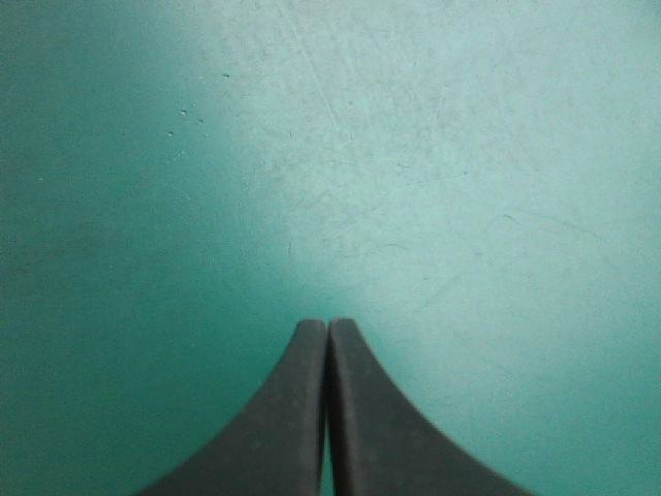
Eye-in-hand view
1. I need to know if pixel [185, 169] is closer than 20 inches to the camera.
Yes.
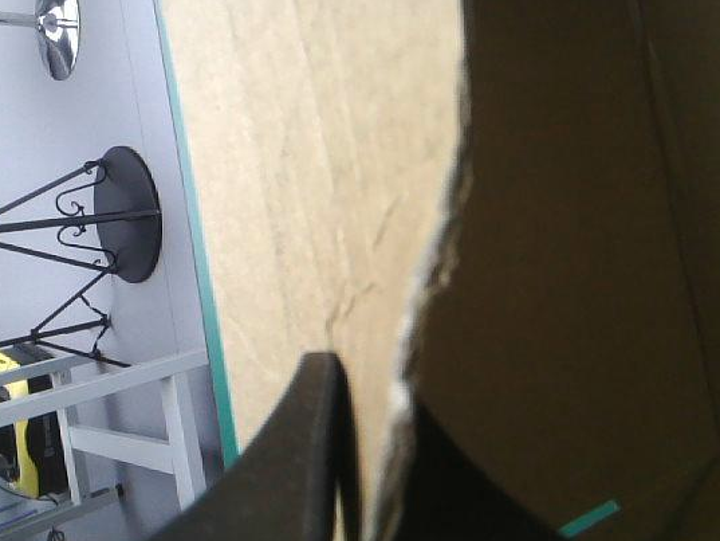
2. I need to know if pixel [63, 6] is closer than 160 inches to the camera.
Yes.
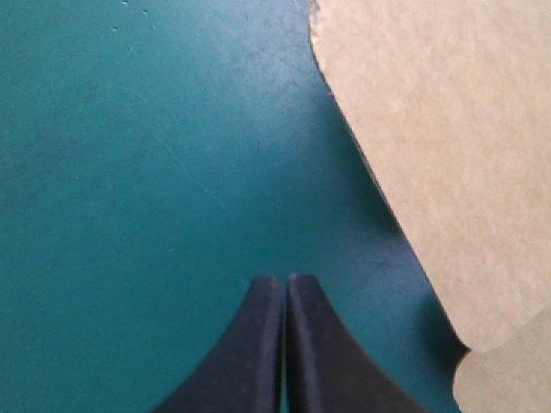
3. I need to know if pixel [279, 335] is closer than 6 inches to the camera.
Yes.
